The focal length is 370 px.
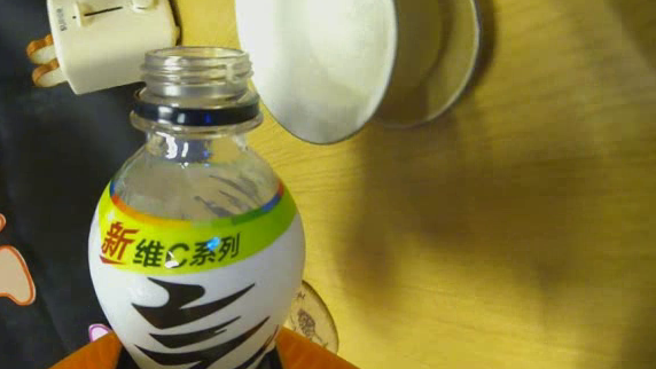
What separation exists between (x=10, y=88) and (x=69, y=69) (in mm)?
250

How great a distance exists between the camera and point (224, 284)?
74 millimetres

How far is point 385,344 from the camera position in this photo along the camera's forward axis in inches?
9.95

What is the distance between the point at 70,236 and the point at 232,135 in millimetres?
578

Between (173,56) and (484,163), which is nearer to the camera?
(173,56)

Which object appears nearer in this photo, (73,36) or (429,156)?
(429,156)

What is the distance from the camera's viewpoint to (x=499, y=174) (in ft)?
0.479

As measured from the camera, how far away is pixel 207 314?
0.245ft

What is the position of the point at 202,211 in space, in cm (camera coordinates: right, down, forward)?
(-2.6, 0.7, 7.4)

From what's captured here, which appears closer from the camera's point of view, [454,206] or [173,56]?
[173,56]

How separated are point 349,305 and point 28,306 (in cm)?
54.4

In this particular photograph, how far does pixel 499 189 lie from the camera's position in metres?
0.148

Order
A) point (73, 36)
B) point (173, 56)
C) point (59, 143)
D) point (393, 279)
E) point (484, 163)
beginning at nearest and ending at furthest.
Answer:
1. point (173, 56)
2. point (484, 163)
3. point (393, 279)
4. point (73, 36)
5. point (59, 143)

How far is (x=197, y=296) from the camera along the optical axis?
72 mm

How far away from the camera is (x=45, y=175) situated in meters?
0.469

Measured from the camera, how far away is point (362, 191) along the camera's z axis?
229 mm

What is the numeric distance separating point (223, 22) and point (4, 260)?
54.7cm

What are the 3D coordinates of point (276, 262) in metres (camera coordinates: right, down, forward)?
(-0.011, 0.021, 0.084)

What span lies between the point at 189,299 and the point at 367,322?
0.728 ft

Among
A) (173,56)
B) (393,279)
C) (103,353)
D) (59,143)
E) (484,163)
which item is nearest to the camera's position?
(173,56)

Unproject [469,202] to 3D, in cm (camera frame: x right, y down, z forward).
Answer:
(6.8, 0.9, 16.3)

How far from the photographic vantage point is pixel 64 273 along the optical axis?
1.565ft

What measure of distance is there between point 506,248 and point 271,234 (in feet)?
0.398
